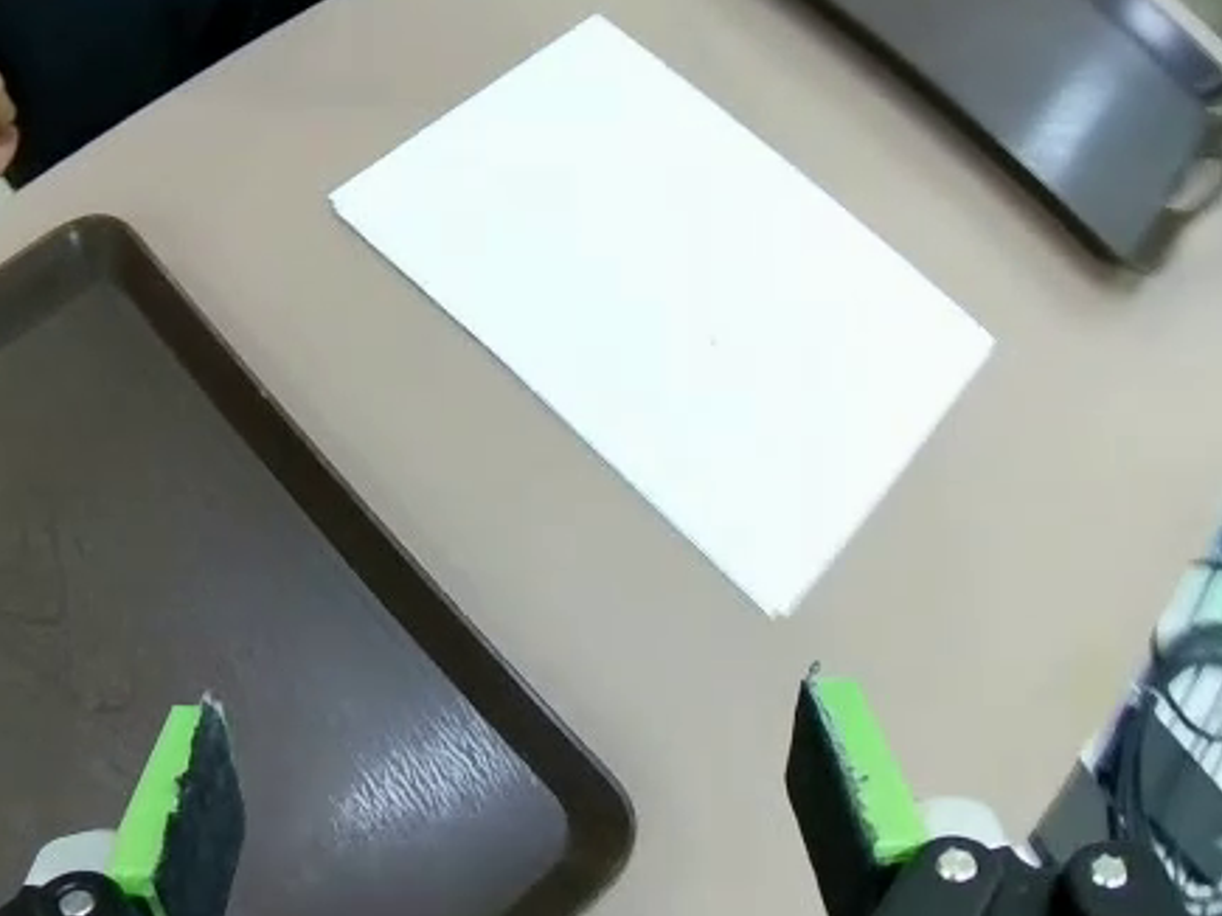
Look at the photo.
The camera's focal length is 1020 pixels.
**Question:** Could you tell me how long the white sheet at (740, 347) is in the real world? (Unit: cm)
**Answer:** 30.3 cm

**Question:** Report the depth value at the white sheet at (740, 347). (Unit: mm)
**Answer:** 500 mm

